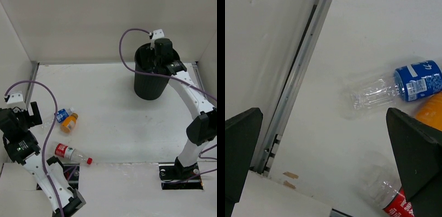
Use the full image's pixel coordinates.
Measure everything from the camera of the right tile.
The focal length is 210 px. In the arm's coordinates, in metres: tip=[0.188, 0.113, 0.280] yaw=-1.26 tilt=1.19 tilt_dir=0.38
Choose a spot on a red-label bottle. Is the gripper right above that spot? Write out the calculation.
Red-label bottle: at (388, 201)
Spot straight below the gripper: (357, 138)
Offset right in the image ≈ 0.048 m
Offset up in the image ≈ -0.098 m
Image right, in the arm's axes = (cos(yaw), sin(yaw)) = (cos(-1.26), sin(-1.26)) = (0.306, -0.952)
Image up, in the arm's axes = (-sin(yaw), cos(yaw)) = (0.952, 0.306)
Move = offset right * image right + offset up * image up = 0.048 * (0.306, -0.952) + (-0.098) * (0.952, 0.306) = (-0.079, -0.076) m
New position = tip + move = (0.188, 0.113) + (-0.079, -0.076) = (0.109, 0.037) m
Distance to move = sqrt((-0.079)^2 + (-0.076)^2) = 0.110 m
Lined up (within 0.02 m)? 0.110 >= 0.02, so no
